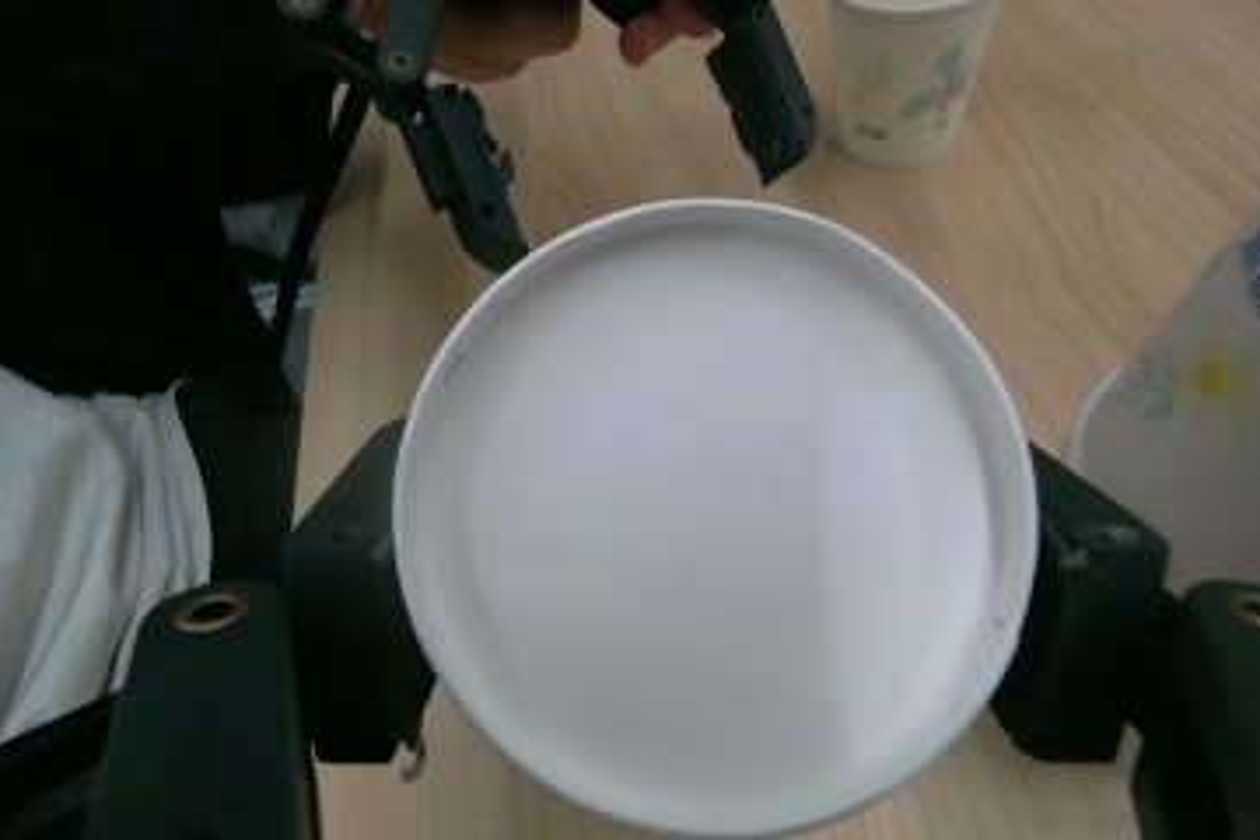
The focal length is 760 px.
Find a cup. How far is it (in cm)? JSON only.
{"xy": [908, 82], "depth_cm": 30.5}
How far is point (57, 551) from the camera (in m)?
0.281
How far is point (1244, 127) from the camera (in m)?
0.319
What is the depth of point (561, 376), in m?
0.075
